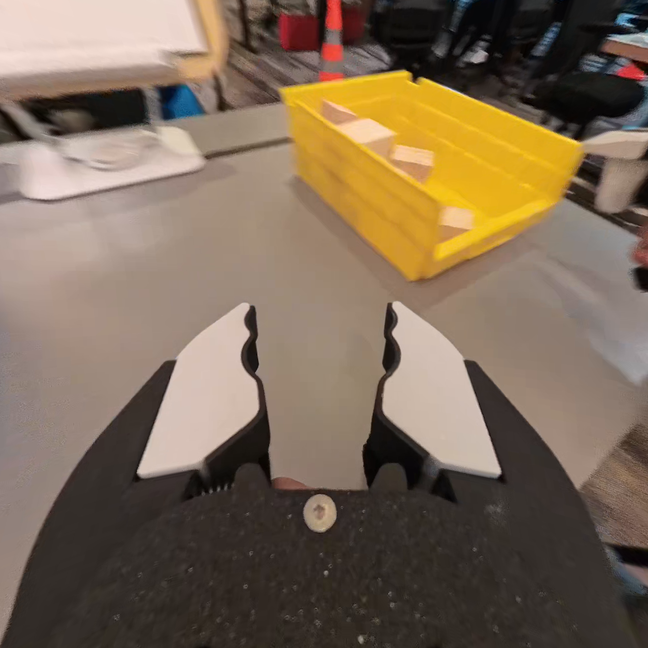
The direct distance between the surface at [53, 434] and the surface at [345, 204] works out to 351mm.
Measured point to point, the surface at [200, 361] and the surface at [398, 383] are 63mm apart.
From the viewpoint of this photo, the surface at [53, 434] is 198mm away.
The camera sees the surface at [398, 383] at a depth of 81mm.
Of the two, the surface at [547, 119] and the surface at [200, 361], the one nearest the camera is the surface at [200, 361].
Depth-wise, of the surface at [345, 204] and the surface at [116, 123], the nearer is the surface at [345, 204].
Relative to the camera, the surface at [182, 70] sits at a depth of 320mm.
